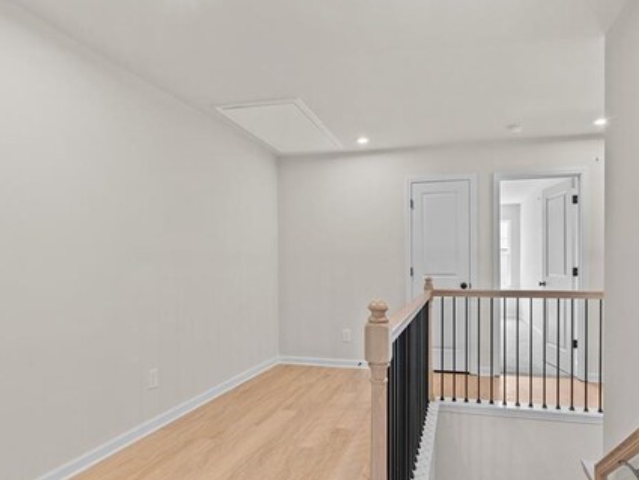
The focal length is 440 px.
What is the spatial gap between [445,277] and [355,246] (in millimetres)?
1039

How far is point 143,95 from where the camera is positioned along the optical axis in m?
3.13

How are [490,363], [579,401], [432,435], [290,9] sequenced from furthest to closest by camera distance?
[490,363], [579,401], [432,435], [290,9]

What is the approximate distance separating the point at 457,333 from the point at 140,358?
3.05 m

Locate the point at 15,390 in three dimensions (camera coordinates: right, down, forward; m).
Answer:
(-1.47, 0.74, 2.17)

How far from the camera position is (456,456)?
3454 millimetres

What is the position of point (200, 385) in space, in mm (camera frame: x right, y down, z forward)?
(-956, 1194, 3555)

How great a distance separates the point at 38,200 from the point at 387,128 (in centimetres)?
281

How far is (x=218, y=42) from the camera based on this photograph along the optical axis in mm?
2580

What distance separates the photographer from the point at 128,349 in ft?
9.49

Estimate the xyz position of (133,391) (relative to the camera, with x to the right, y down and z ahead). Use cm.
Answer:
(-122, 100, 289)

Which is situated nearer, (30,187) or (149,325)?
(30,187)

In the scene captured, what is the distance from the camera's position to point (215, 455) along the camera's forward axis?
2628 mm

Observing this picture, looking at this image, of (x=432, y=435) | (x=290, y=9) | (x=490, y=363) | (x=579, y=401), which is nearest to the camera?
(x=290, y=9)

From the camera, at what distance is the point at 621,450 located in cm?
181

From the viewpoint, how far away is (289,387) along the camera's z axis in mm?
4037

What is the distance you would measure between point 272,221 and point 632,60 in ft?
11.9

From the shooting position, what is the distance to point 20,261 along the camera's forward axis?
2239mm

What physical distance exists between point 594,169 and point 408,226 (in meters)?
1.85

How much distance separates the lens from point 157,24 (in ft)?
7.93

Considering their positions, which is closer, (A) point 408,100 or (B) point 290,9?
(B) point 290,9

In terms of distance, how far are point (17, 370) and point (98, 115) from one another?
1.50 metres

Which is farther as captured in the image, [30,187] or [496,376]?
[496,376]
